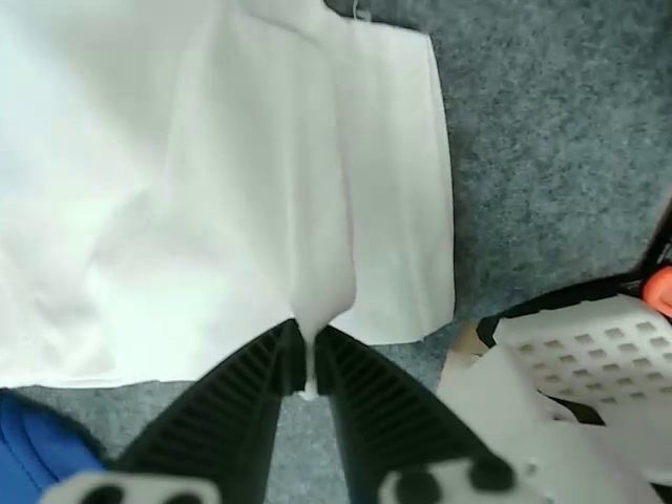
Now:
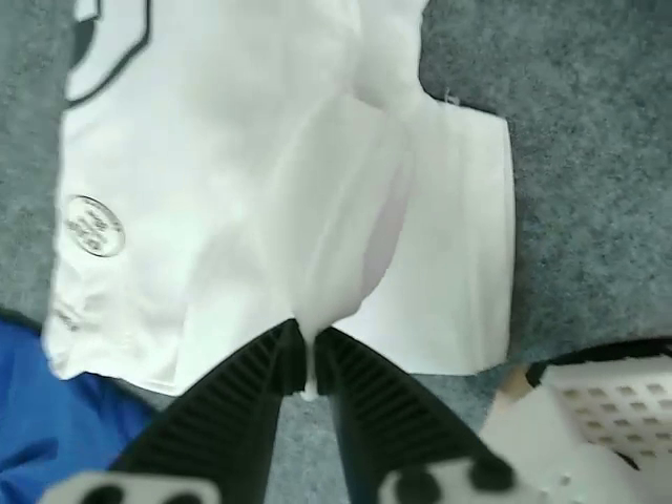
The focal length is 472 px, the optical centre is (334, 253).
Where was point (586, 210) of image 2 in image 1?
[529, 140]
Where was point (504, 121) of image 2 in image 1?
[427, 38]
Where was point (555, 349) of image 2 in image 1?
[506, 300]
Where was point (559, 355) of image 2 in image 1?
[510, 307]
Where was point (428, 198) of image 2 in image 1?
[349, 143]
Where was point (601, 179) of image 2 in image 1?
[544, 100]
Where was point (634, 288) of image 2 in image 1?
[586, 223]
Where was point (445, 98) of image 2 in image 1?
[354, 13]
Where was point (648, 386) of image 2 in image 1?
[606, 331]
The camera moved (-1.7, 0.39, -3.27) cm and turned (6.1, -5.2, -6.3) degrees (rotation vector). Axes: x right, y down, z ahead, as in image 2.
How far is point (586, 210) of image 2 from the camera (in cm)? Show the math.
Same point in image 1: (529, 140)
Lens distortion: small
Corrected for the turn = (529, 140) rotated by (-6.1, 5.2, 6.3) degrees = (586, 213)
Shift in y = 213 - 210 = 3 px, too small to triangulate
Depth: about 20.0 cm
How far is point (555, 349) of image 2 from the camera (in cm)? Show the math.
Same point in image 1: (506, 300)
Lens distortion: small
Corrected for the turn = (506, 300) rotated by (-6.1, 5.2, 6.3) degrees = (551, 377)
Shift in y = 377 - 349 = 28 px
Pixels from centre = 377 - 253 = 124 px
Depth = (focal length * move down - pixels from centre * move ahead) / shift = (472 * 0.39 - 124 * (-3.27)) / 28 = (184.08 - (-405.48)) / 28 = 589.56 / 28 = 21.1 cm
